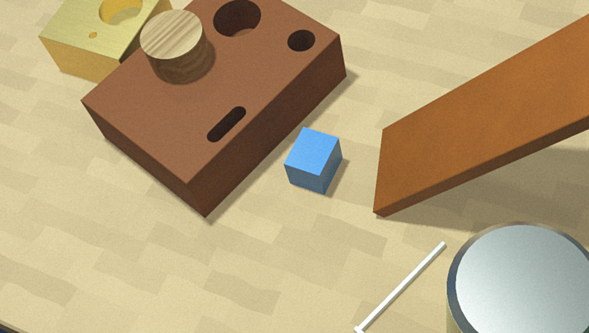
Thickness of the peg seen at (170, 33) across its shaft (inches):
1.6
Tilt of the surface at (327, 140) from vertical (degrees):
90
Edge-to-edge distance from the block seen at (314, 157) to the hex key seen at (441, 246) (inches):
3.1
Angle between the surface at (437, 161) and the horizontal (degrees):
46
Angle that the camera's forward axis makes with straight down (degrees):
33
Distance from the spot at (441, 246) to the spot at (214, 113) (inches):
6.4
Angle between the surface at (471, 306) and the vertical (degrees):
90
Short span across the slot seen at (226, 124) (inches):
0.4
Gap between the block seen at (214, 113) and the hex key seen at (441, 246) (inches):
4.9
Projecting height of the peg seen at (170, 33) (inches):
1.0
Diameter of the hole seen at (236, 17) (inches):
1.3
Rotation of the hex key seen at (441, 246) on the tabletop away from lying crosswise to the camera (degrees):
44
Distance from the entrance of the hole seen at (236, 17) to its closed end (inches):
1.2
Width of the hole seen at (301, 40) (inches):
0.7
